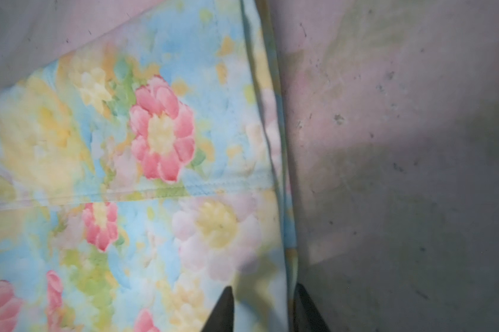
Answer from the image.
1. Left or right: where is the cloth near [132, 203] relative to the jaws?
left
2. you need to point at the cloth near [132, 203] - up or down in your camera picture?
up
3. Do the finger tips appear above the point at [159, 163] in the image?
no
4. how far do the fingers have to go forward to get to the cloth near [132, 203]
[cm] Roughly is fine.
4 centimetres
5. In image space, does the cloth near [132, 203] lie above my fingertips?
yes
